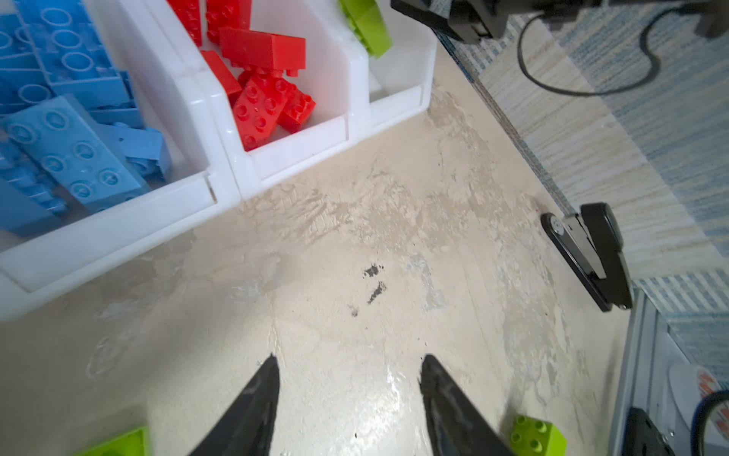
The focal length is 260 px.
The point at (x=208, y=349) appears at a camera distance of 16.7 cm.
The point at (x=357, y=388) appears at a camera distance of 19.6 cm.
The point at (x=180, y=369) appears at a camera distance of 15.7 cm.
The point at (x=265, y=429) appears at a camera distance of 7.7 cm.
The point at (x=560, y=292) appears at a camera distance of 34.4 cm.
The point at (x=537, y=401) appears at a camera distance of 26.4 cm.
